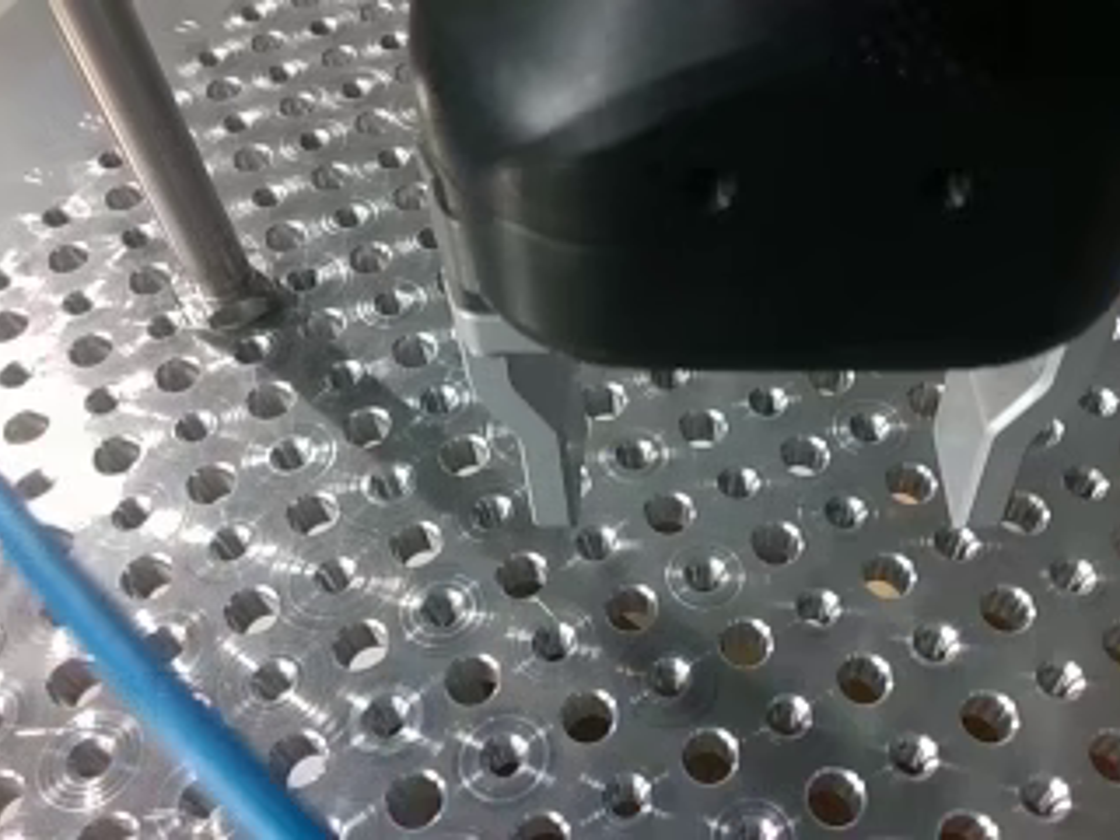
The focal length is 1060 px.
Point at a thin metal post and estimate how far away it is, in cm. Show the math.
Position in the image: (110, 43)
Endpoints: (133, 168), (194, 141)
Span in the image = √((194 − 133)² + (168 − 141)²) = 67 px
Real span ≈ 1.1 cm
Distance from the camera = focal length × real span / span in the image = 1060 × 1.1 / 67 = 17.4 cm
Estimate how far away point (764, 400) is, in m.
0.21
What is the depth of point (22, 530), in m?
0.19
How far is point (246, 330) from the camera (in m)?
0.21
